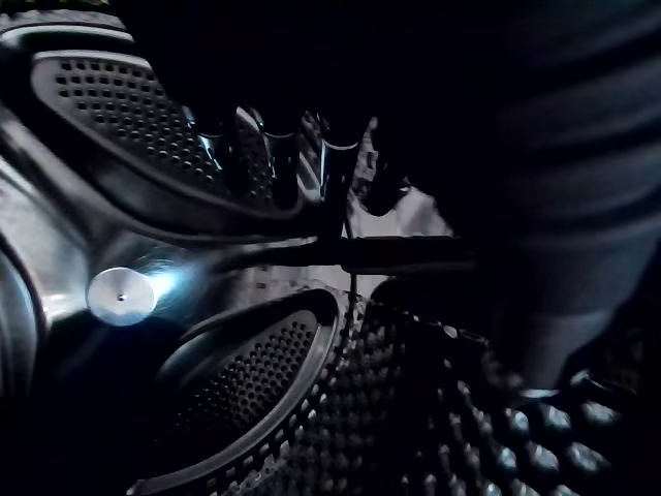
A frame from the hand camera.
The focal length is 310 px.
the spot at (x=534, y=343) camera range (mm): 92
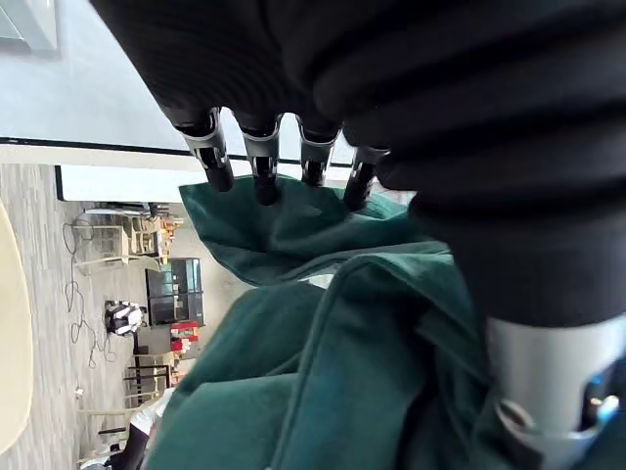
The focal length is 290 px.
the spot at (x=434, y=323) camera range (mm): 90
